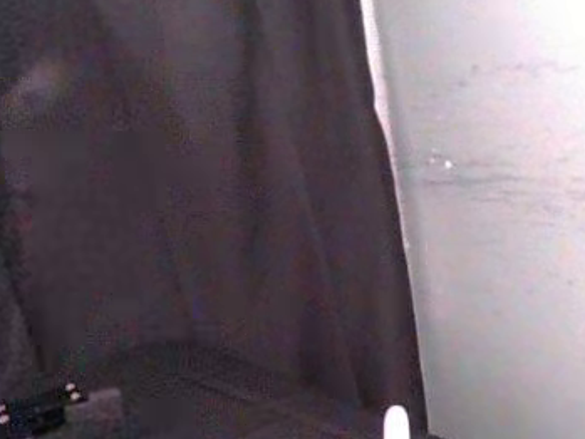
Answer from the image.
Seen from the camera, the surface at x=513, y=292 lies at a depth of 31.6 inches.
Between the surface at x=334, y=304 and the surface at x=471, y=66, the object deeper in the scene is the surface at x=334, y=304.
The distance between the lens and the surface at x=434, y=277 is 35.5 inches.
